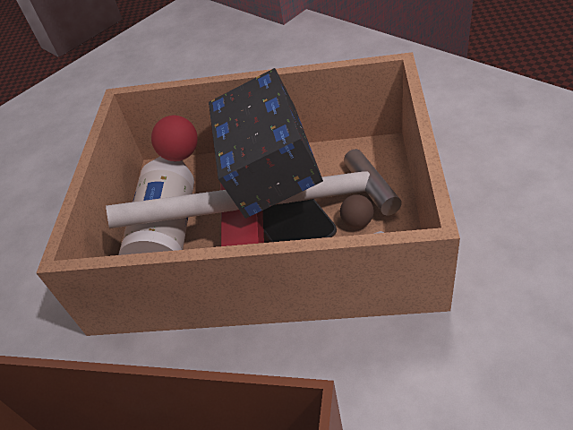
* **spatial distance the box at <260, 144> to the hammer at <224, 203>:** 9 centimetres
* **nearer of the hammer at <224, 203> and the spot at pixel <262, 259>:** The spot at pixel <262, 259>
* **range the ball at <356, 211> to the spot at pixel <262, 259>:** 17 centimetres
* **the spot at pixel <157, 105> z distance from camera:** 74 centimetres
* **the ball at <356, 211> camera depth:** 64 centimetres
